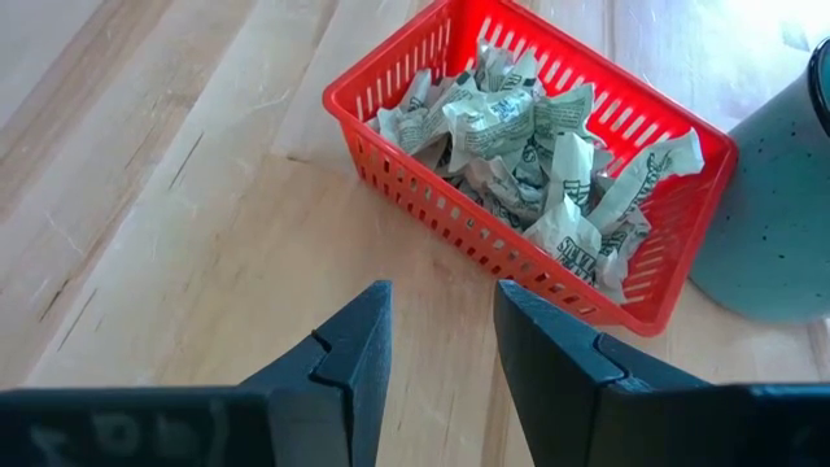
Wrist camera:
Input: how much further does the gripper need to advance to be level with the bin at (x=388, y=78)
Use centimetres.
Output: 10.5cm.
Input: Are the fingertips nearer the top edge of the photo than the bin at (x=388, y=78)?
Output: No.
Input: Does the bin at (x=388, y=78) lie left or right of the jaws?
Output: Left.
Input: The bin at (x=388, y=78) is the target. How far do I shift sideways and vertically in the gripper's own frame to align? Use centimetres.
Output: Left by 2.1cm, up by 5.3cm.
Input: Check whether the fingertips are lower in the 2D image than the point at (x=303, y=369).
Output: No.
